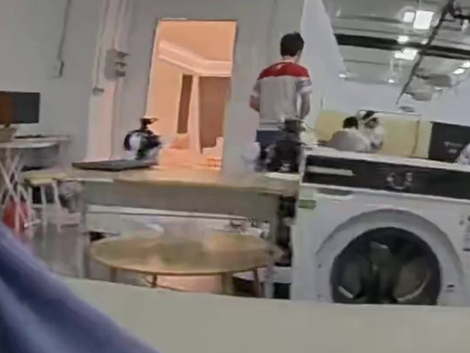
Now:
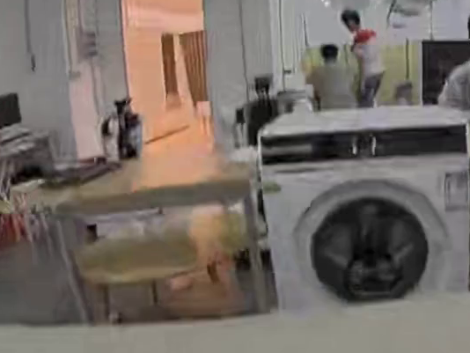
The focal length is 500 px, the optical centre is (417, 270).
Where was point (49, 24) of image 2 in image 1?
[84, 35]
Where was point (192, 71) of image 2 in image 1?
[205, 115]
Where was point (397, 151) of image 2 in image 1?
[426, 190]
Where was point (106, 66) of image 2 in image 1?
[129, 89]
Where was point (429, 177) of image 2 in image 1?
[452, 218]
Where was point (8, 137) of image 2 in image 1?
[23, 134]
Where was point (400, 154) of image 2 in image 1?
[429, 193]
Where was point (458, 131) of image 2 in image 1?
out of view
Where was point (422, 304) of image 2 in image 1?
[447, 312]
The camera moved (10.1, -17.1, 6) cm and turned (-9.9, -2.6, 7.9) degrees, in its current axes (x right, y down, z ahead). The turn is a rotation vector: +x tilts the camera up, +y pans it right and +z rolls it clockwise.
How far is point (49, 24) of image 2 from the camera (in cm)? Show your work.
Same point in image 1: (84, 35)
Lens distortion: too large to triangulate
Estimated depth ≈ 438.0 cm
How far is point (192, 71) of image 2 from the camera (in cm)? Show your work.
Same point in image 1: (205, 115)
Lens distortion: too large to triangulate
Estimated depth ≈ 599.5 cm
